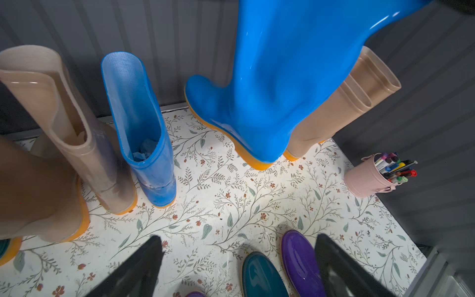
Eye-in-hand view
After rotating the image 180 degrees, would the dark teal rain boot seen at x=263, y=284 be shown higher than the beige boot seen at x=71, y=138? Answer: yes
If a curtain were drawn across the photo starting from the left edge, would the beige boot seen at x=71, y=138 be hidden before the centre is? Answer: yes
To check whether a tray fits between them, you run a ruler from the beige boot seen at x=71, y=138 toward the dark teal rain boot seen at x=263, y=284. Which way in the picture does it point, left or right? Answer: right
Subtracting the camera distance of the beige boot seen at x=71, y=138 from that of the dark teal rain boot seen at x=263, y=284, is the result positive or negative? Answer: positive
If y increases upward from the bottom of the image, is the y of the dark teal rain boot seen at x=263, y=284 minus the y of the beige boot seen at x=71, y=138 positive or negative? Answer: negative
